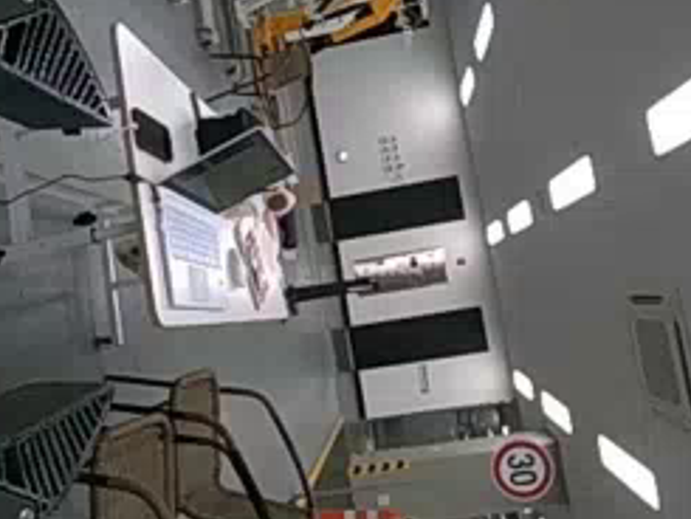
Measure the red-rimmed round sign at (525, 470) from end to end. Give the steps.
Actual size ~ 45.5 cm
Endpoints: (501, 446), (545, 490)
Apparent size = sqrt((545 - 501)**2 + (490 - 446)**2) = 62 px
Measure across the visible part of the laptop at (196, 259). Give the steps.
Actual size ~ 23.2 cm
Endpoints: (192, 204), (201, 308)
Apparent size = sqrt((201 - 192)**2 + (308 - 204)**2) = 104 px
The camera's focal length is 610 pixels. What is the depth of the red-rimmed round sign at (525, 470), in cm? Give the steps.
Depth = focal length * actual size / apparent size = 610 * 45.5 / 62 = 447.7 cm
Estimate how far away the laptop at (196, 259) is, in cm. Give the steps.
Depth = focal length * actual size / apparent size = 610 * 23.2 / 104 = 136.1 cm
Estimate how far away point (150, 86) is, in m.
1.29
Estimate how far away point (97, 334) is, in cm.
229.1
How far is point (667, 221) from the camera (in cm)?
364.2
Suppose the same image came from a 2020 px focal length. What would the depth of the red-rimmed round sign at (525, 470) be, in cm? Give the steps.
Depth = focal length * actual size / apparent size = 2020 * 45.5 / 62 = 1482.4 cm
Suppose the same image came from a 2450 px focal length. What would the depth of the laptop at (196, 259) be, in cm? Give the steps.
Depth = focal length * actual size / apparent size = 2450 * 23.2 / 104 = 546.5 cm
